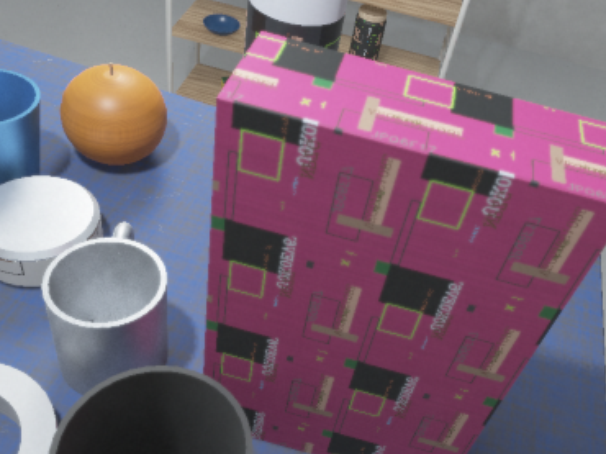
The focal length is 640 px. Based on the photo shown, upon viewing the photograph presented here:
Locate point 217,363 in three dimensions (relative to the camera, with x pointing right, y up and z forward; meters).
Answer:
(-0.047, -0.074, 0.351)

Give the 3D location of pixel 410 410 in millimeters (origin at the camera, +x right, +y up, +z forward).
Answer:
(57, -98, 339)

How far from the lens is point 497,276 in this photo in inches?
10.24

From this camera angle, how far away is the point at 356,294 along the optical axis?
0.945 ft

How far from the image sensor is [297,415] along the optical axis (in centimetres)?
36.9

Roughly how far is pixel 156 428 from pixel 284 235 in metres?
0.147

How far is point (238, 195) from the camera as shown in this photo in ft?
0.870

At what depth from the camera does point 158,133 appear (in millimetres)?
539

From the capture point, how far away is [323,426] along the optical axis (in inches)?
14.58

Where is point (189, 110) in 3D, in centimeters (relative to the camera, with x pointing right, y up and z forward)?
(-11.0, 11.3, 63.3)

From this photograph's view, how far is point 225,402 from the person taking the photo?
30.9 centimetres

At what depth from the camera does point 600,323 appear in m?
0.505

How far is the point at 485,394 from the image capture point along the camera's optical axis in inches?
12.37
